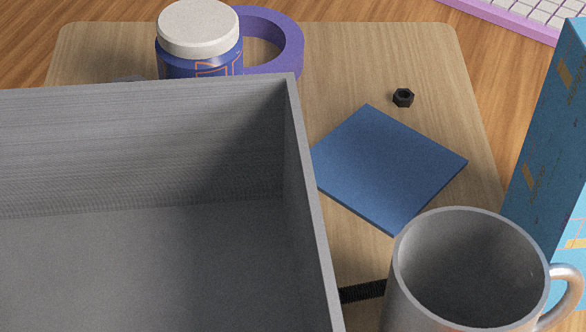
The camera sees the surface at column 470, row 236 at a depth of 461 millimetres.
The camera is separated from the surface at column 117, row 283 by 526 millimetres.
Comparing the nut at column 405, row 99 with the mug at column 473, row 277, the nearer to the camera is the mug.
